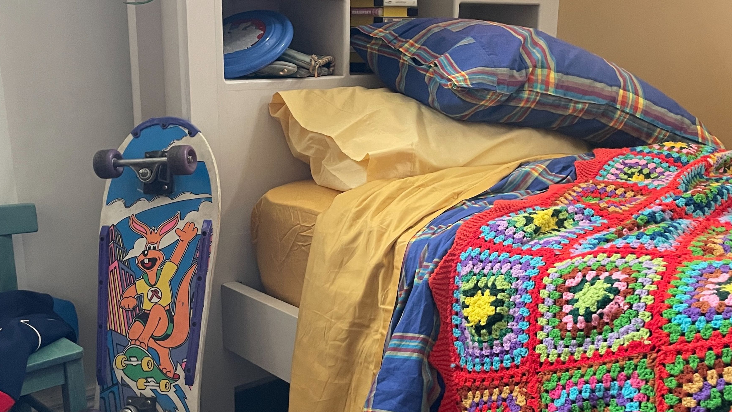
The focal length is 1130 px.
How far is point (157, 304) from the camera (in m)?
2.040
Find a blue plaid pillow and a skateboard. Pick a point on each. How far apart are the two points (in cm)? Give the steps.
Blue plaid pillow: at (522, 82), depth ≈ 211.2 cm
Skateboard: at (151, 320), depth ≈ 204.1 cm
Difference in the image plane ≈ 81.0 cm
Depth difference = 211.2 - 204.1 = 7.1 cm
Distance = √(difference in the image plane² + depth difference²) = √(81.0² + 7.1²) = 81.3 cm
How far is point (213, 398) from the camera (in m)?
2.247
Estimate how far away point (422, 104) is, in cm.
220.3
